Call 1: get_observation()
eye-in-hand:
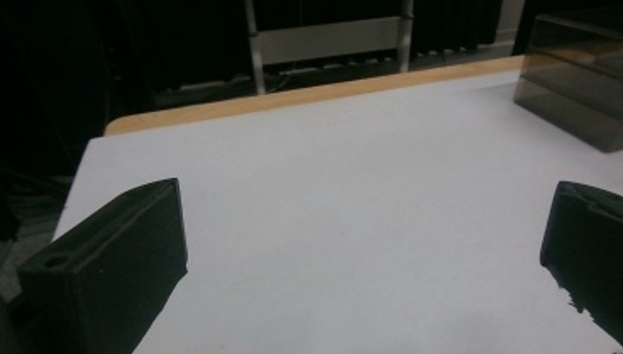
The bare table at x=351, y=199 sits 12 in from the camera.
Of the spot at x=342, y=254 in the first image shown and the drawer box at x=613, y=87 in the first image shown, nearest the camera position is the spot at x=342, y=254 in the first image shown.
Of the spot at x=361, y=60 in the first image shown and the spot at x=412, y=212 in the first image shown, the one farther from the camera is the spot at x=361, y=60 in the first image shown.
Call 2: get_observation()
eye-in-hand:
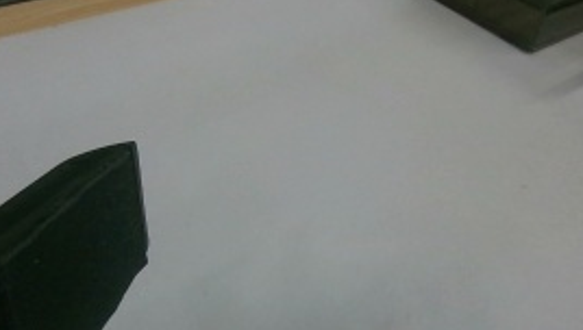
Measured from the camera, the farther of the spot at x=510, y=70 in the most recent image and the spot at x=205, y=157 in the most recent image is the spot at x=510, y=70 in the most recent image.
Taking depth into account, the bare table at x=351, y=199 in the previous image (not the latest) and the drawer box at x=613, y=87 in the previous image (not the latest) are 11 in apart.
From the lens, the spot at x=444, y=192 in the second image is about 10 in away.
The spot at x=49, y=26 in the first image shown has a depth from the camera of 44 in.
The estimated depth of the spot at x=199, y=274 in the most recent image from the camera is 9 in.
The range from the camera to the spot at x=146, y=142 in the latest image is 11 in.
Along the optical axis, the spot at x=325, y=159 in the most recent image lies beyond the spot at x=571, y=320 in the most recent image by 3 in.
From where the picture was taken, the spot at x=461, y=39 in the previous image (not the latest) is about 97 in away.
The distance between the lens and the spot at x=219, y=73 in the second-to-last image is 83 in.
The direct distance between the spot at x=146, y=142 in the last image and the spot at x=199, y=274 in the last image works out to 4 in.
